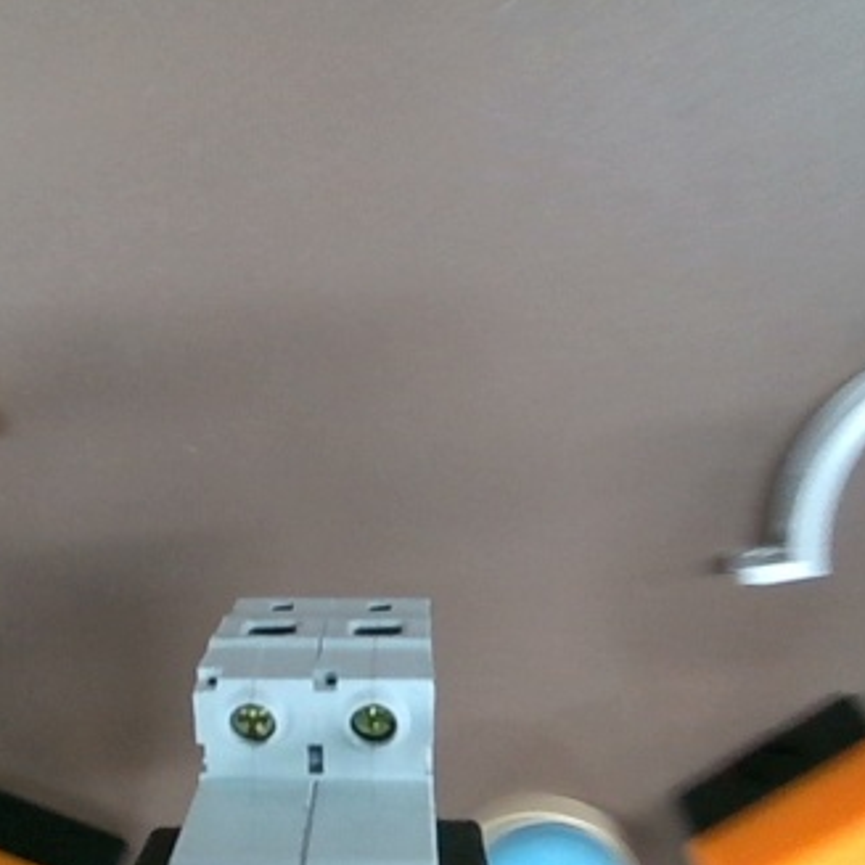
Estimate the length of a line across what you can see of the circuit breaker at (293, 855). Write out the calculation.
True size ≈ 3.5 cm
Edges: (173, 855), (437, 855)
Size in the image = 437 - 173 = 264 px
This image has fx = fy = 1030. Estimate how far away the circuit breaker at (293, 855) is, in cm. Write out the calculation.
Distance from the camera = focal length * true size / size in the image = 1030 * 3.5 / 264 = 13.7 cm
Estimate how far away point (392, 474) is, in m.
0.334
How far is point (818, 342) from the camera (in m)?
0.314
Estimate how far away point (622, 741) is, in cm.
35.3
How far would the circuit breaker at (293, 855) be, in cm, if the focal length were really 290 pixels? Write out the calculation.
Distance from the camera = focal length * true size / size in the image = 290 * 3.5 / 264 = 3.8 cm
